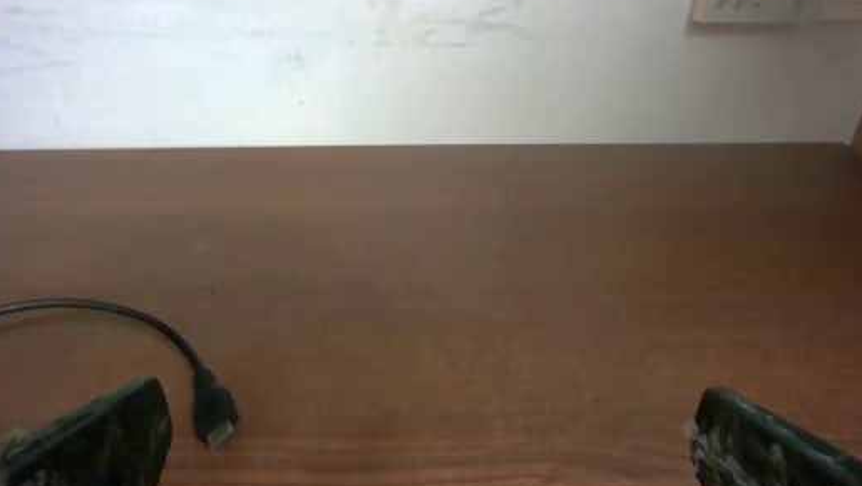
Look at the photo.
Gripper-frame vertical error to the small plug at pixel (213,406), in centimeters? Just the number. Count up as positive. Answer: -14.1
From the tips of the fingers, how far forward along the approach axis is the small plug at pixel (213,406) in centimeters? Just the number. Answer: 15.0
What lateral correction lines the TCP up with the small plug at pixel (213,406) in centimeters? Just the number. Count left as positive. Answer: 11.9
